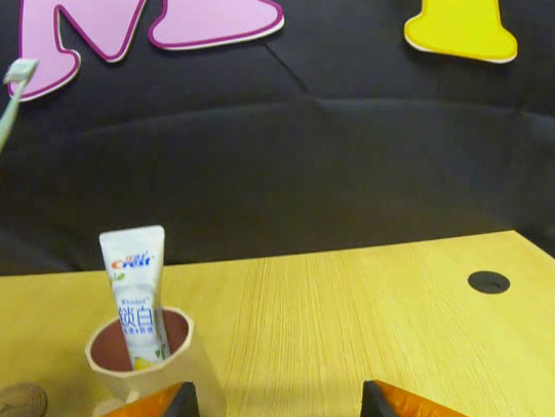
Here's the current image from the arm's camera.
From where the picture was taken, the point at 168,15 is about 11.7 in away.
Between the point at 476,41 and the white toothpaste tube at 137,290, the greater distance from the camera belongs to the point at 476,41.
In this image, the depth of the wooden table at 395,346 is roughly 10.0 in.
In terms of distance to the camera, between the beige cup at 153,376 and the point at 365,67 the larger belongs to the point at 365,67.
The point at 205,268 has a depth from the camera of 18.5 in.
